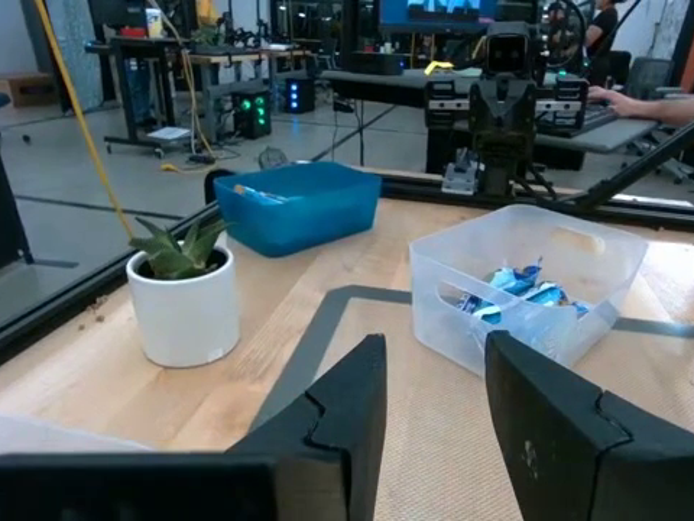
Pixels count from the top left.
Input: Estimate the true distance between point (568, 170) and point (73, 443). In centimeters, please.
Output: 105.4cm
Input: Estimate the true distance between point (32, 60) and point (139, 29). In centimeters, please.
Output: 196.3cm
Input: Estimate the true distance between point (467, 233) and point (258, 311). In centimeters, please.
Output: 21.2cm
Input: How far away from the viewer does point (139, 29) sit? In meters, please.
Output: 3.953m
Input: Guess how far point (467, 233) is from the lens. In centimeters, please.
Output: 43.9cm
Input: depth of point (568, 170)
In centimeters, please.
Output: 101.2cm
